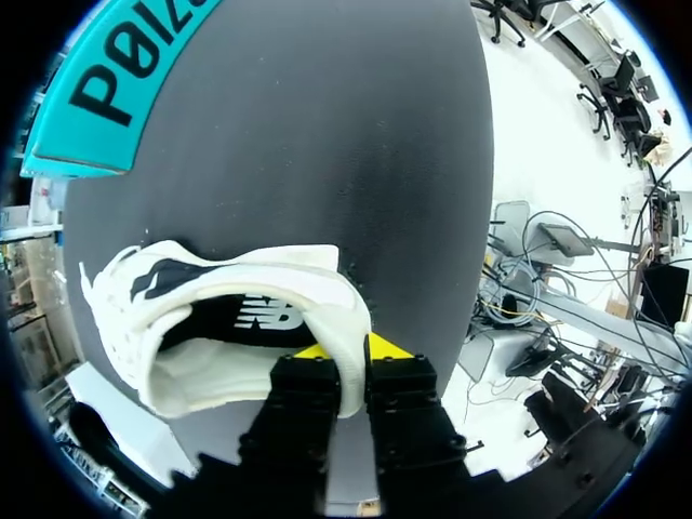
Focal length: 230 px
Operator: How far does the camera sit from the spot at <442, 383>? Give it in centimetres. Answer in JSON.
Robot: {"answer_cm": 21.4}
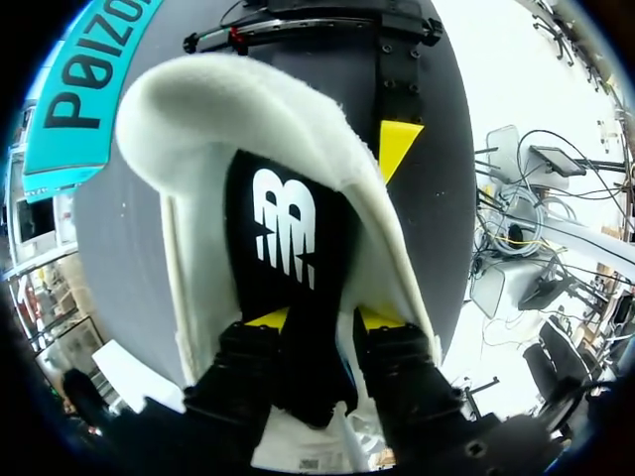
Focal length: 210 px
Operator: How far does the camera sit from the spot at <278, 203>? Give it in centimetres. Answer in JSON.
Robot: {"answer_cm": 9.2}
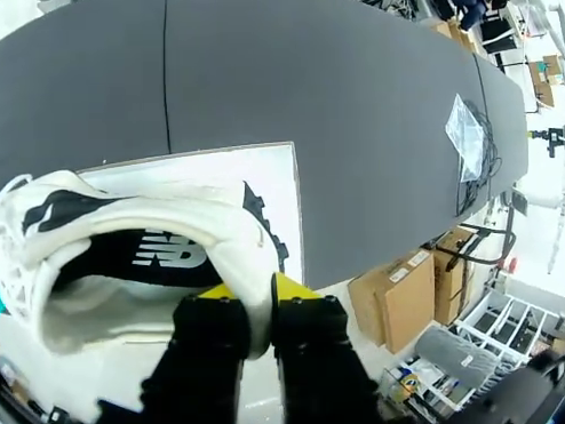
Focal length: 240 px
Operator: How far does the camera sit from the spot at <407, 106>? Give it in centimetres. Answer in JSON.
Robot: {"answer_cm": 52.8}
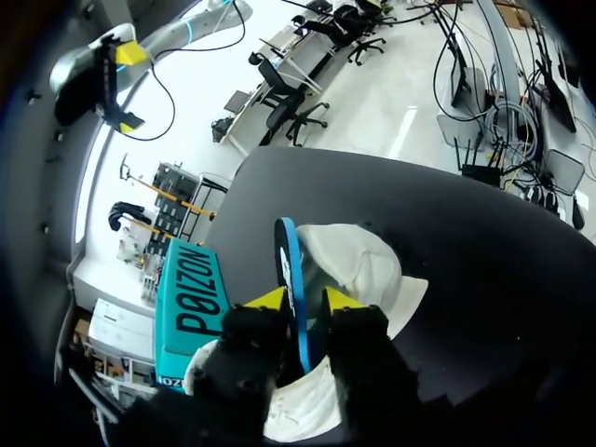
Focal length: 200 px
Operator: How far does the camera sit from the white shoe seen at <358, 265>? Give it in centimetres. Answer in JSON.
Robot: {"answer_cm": 10.9}
